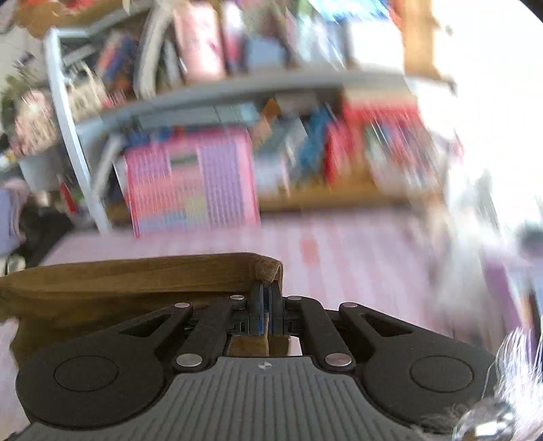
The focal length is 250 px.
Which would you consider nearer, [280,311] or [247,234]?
[280,311]

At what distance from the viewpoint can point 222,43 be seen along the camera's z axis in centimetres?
40.9

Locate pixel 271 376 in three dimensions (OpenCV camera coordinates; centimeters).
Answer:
(0.2, 3.5, 5.1)

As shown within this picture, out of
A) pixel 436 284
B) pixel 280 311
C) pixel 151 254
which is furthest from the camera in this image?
pixel 151 254

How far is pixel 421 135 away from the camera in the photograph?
49.6 centimetres

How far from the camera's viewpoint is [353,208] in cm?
59.0

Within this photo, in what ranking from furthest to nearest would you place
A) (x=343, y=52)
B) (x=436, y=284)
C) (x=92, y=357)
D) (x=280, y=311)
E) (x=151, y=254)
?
(x=151, y=254), (x=343, y=52), (x=436, y=284), (x=280, y=311), (x=92, y=357)

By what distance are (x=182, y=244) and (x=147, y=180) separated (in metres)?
0.183

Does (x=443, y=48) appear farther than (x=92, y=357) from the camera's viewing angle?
Yes

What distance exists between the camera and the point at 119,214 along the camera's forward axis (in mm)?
651

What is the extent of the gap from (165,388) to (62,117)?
2.341 feet

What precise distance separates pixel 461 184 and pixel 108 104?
87.0cm

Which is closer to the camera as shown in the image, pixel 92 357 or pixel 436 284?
pixel 92 357

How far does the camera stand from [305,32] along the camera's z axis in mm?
356

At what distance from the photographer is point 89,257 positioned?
554 mm

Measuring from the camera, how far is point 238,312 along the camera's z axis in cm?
9.6

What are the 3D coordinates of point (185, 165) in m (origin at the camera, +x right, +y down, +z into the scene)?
(-0.179, -0.141, 0.562)

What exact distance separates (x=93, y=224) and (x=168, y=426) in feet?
2.865

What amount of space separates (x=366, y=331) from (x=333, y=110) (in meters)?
0.608

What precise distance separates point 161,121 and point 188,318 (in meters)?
0.565

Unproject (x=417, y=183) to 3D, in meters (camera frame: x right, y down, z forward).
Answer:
(0.397, -0.110, 0.555)

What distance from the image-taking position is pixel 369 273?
1.350ft

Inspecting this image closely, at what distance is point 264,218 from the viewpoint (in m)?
0.597
